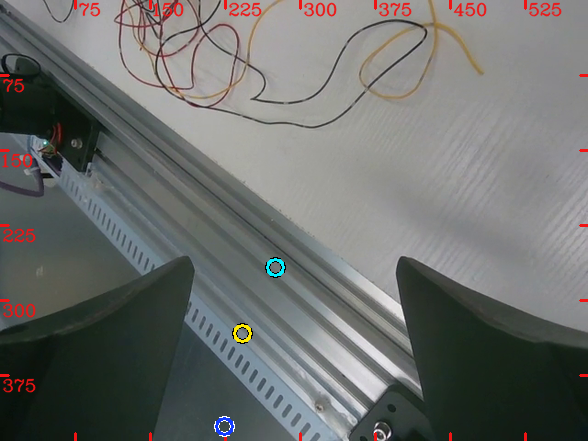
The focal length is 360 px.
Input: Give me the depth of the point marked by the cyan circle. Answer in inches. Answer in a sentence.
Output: From where the picture was taken, the point marked by the cyan circle is about 12.3 in away.
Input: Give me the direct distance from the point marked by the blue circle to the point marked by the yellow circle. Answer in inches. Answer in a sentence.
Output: In the real scene, the point marked by the blue circle and the point marked by the yellow circle are separated by 4.6 in, point to point.
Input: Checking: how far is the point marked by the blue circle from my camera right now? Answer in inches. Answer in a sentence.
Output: The distance between the lens and the point marked by the blue circle is 14.7 in.
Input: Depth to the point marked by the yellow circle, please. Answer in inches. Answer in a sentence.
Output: Along the camera's viewing axis, the point marked by the yellow circle is 13.3 in out.
